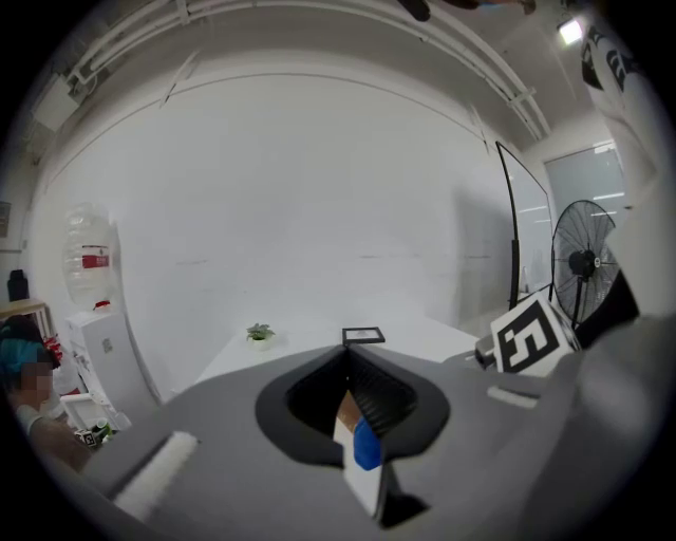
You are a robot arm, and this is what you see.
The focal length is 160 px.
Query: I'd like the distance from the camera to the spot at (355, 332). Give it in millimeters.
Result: 609 mm.
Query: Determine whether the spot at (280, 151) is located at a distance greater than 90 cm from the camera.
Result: No.
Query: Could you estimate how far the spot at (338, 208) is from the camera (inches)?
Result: 25.0 in.
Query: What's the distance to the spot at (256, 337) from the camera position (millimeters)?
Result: 465 mm.
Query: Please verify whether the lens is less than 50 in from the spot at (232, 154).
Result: Yes.
